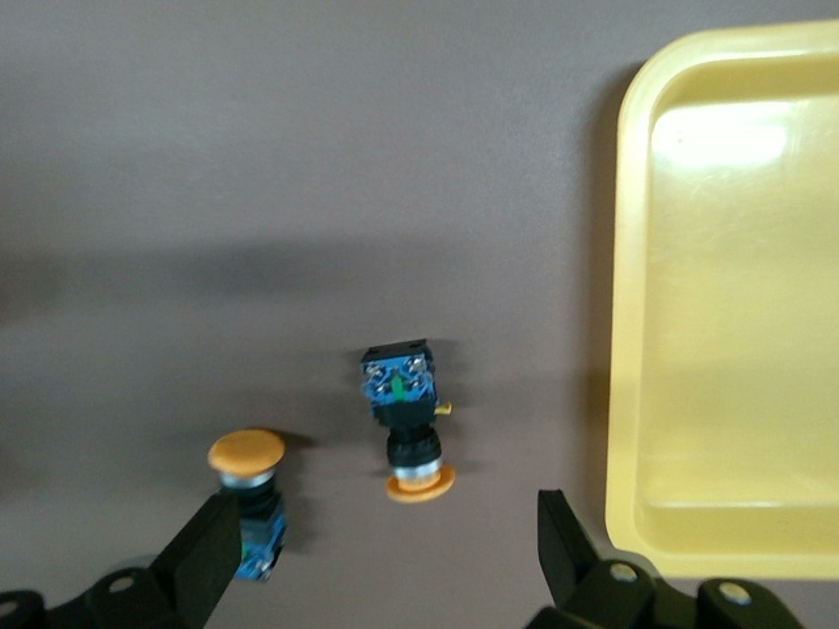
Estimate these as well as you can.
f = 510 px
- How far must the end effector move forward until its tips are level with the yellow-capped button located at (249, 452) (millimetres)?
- about 108 mm
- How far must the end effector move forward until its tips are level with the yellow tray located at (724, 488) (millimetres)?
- about 112 mm
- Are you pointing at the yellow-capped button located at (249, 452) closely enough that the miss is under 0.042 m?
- no
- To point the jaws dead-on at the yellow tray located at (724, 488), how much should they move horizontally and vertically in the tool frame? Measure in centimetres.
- right by 18.1 cm, down by 5.0 cm
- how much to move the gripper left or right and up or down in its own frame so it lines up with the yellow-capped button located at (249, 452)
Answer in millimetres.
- left by 81 mm, down by 26 mm
